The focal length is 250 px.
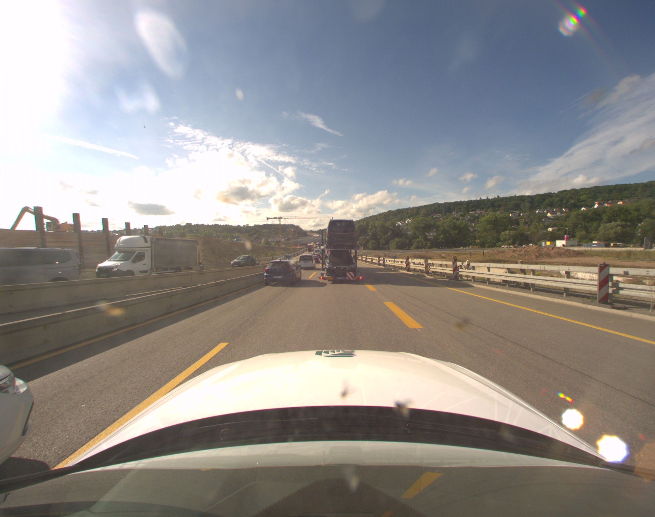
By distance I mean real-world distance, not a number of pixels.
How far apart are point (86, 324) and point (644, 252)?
102 m

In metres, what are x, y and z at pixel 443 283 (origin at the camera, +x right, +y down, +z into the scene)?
(6.23, 1.46, 13.67)

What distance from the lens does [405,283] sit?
45.7 ft

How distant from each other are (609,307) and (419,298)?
4.89m

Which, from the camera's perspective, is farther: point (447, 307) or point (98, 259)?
point (98, 259)

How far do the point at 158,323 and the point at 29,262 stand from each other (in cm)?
752

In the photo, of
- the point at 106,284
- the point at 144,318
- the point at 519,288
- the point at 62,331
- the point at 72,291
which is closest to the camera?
the point at 62,331

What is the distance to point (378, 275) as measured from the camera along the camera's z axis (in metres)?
19.8

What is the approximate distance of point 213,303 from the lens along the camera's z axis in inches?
340

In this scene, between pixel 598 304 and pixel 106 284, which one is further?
pixel 106 284

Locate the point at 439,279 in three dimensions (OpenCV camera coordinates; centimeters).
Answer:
(728, 152, 1670)

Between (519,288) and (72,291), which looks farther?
(519,288)

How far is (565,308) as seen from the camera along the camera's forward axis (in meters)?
6.93

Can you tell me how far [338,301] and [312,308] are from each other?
54.2 inches

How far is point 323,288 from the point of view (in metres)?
12.0

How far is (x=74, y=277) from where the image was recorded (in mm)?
10293

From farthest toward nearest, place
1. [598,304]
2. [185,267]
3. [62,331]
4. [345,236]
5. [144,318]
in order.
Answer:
[185,267] > [345,236] > [598,304] > [144,318] > [62,331]

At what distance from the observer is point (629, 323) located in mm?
5385

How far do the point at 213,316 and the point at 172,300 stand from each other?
1.71m

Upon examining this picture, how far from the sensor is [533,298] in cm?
866

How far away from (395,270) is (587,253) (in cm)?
8305

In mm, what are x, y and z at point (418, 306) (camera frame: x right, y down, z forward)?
(2601, 1477, 7354)

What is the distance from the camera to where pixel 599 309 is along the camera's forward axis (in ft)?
22.0
